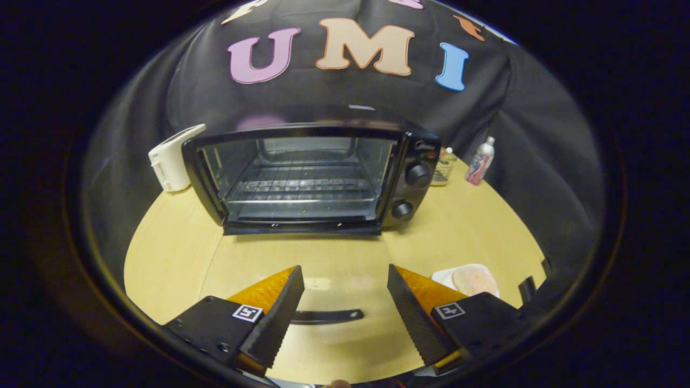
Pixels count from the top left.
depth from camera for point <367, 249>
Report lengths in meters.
approx. 0.273 m
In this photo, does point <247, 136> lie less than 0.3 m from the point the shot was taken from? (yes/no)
yes
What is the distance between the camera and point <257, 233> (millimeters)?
approx. 240 mm
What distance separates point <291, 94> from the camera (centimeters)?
approx. 49.7 cm
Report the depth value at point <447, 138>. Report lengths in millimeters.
approx. 686 mm
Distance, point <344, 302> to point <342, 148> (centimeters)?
approx. 37.2 cm
